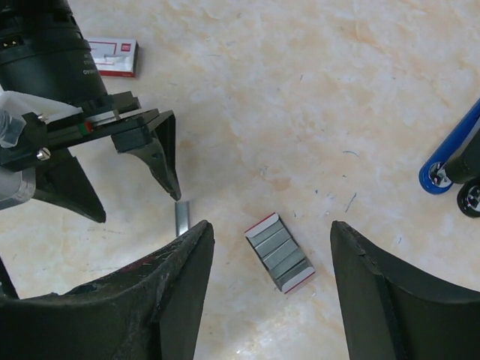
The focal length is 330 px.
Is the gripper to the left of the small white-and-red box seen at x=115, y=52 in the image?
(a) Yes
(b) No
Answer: b
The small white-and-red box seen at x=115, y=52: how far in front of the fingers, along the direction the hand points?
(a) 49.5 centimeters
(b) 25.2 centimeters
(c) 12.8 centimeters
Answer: b
